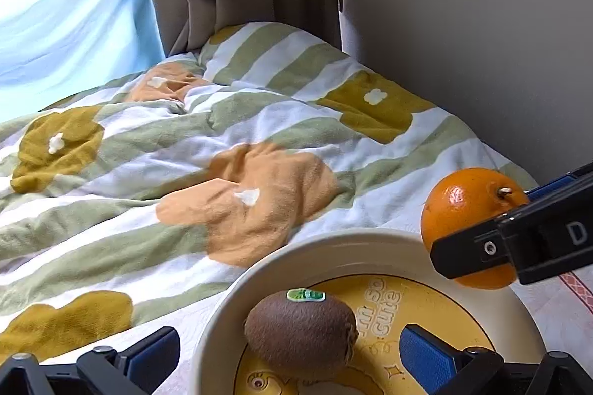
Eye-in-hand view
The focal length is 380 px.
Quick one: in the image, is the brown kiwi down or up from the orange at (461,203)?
Down

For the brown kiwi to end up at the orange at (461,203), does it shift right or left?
Right

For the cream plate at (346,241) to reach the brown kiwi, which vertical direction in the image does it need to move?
Down

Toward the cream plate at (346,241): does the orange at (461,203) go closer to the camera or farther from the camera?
Farther

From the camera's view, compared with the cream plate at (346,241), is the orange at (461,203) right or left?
Right

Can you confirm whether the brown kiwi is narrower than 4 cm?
No

